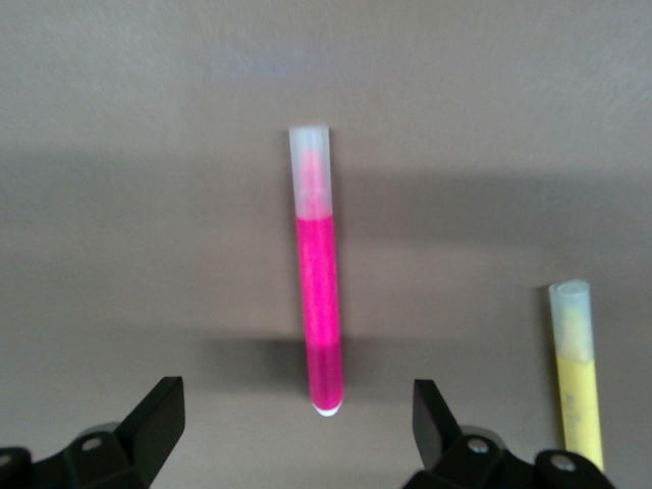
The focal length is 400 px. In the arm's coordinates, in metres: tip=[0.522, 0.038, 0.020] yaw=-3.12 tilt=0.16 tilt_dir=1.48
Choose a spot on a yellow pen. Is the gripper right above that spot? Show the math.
Yellow pen: at (568, 295)
Where the gripper would land: (305, 365)
Gap right in the picture ~ 0.115 m
Gap up in the picture ~ 0.034 m
Picture right, in the arm's axes = (cos(yaw), sin(yaw)) = (cos(-3.12), sin(-3.12)) = (-1.000, -0.022)
Picture up, in the arm's axes = (-sin(yaw), cos(yaw)) = (0.022, -1.000)
Move = gap right * picture right + gap up * picture up = 0.115 * (-1.000, -0.022) + 0.034 * (0.022, -1.000) = (-0.114, -0.037) m
Goal = tip + move = (0.522, 0.038) + (-0.114, -0.037) = (0.408, 0.001) m
Length of the move = sqrt((-0.114)**2 + (-0.037)**2) = 0.120 m
Lined up (within 0.02 m)? 0.120 >= 0.02, so no
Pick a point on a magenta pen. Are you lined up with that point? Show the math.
Magenta pen: at (309, 142)
Where the gripper would land: (305, 365)
Gap right in the picture ~ 0.004 m
Gap up in the picture ~ 0.099 m
Picture right, in the arm's axes = (cos(yaw), sin(yaw)) = (cos(-3.12), sin(-3.12)) = (-1.000, -0.022)
Picture up, in the arm's axes = (-sin(yaw), cos(yaw)) = (0.022, -1.000)
Move = gap right * picture right + gap up * picture up = 0.004 * (-1.000, -0.022) + 0.099 * (0.022, -1.000) = (-0.002, -0.099) m
Goal = tip + move = (0.522, 0.038) + (-0.002, -0.099) = (0.520, -0.061) m
Length of the move = sqrt((-0.002)**2 + (-0.099)**2) = 0.099 m
Lined up (within 0.02 m)? 0.099 >= 0.02, so no
